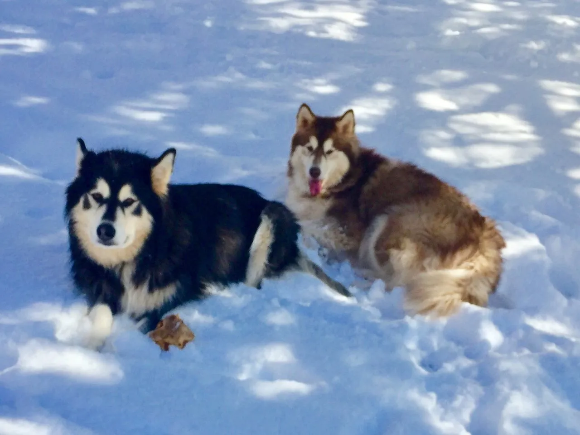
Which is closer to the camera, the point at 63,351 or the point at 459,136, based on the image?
the point at 63,351

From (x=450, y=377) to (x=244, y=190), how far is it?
193 centimetres

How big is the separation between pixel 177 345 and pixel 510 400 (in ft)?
5.52

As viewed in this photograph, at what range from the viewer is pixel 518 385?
8.41 feet

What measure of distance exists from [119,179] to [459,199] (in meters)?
2.60

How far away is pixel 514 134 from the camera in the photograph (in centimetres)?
589

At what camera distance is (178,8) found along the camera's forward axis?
8.32 m

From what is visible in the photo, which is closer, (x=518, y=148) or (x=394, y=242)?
(x=394, y=242)

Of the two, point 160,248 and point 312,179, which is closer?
point 160,248

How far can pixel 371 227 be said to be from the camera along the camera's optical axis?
14.2ft

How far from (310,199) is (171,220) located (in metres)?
1.86

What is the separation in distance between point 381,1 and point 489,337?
25.3 feet

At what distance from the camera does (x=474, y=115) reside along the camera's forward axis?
6.23 m

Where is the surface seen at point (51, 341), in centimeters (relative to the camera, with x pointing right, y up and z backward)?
(-119, -62, -260)

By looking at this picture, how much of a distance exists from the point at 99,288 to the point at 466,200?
9.19 feet

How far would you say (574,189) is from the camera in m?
5.04

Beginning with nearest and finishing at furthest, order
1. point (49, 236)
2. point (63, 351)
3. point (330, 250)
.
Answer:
1. point (63, 351)
2. point (49, 236)
3. point (330, 250)

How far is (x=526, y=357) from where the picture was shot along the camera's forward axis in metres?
2.79

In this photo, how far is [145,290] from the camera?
3.07 m

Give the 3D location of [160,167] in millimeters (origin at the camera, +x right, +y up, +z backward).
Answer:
(-719, 279, -2887)

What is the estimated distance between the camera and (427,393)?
2.55 metres

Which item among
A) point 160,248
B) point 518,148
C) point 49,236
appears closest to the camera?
point 160,248

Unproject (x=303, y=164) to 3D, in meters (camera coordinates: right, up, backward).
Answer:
(0.12, 0.47, -4.67)
